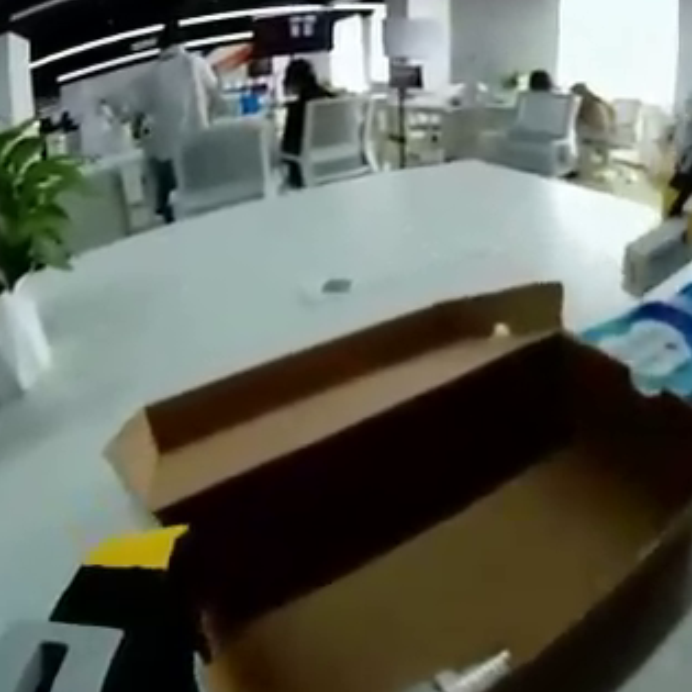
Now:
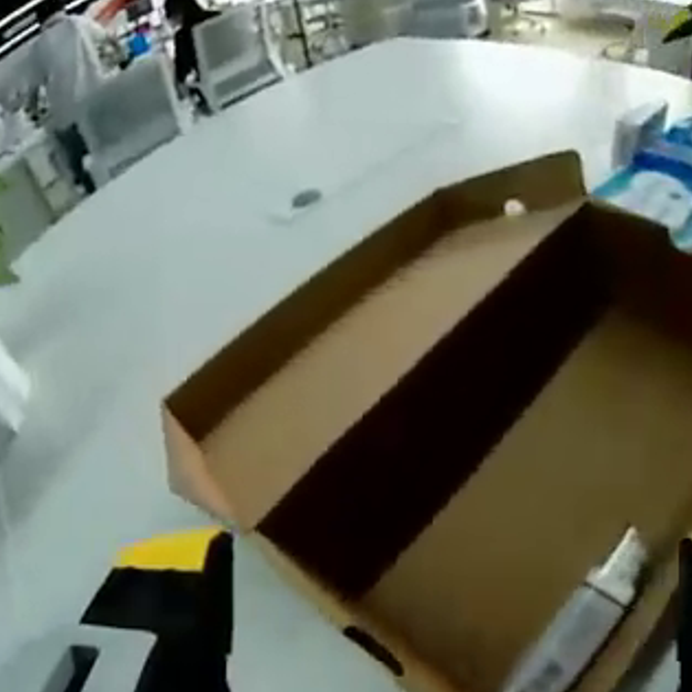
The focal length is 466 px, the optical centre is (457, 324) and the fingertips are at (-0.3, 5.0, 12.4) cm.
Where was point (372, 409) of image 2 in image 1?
[286, 456]
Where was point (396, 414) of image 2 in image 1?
[314, 472]
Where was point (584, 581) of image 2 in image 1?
[433, 679]
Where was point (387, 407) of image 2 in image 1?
[303, 461]
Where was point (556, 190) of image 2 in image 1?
[539, 318]
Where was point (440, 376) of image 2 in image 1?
[369, 453]
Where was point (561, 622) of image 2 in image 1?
out of view
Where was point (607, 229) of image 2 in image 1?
[575, 361]
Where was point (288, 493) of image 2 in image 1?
[188, 498]
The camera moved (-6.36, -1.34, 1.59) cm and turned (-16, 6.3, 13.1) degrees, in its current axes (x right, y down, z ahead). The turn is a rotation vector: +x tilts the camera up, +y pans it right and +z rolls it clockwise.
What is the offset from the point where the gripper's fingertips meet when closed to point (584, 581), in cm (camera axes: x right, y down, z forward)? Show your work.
Match in image 1: (433, 679)
Lens distortion: large, but it mostly cancels out here
With the camera's turn undone = (433, 679) rotated by (16, -6.3, -13.1) degrees = (445, 509)
Parallax in x = 445 - 584 = -139 px
Pixels from centre = 445 - 457 = -12 px
Depth = (focal length × move right - pixels from centre × move ahead) / parallax = (466 × (-6.36) - (-12) × 1.59) / (-139) = (-2963.76 - (-19.08)) / (-139) = -2944.68 / (-139) = 21.2 cm
Right of the camera ≈ 6.7 cm
Down from the camera ≈ 13.5 cm
From the fingertips = (right, down, depth) - fingertips = (6.7, 13.5, 21.2) - (-0.3, 5.0, 12.4) = (7.0, 8.5, 8.8) cm
If I closed now, would that point be between the fingertips? no
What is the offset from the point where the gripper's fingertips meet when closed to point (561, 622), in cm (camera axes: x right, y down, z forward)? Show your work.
Match in image 1: out of view, so can't triangulate
Depth ≈ 18.6 cm
Right of the camera ≈ 5.0 cm
Down from the camera ≈ 14.3 cm
From the fingertips = (right, down, depth) - fingertips = (5.0, 14.3, 18.6) - (-0.3, 5.0, 12.4) = (5.3, 9.3, 6.2) cm
If I closed now, would that point be between the fingertips? no
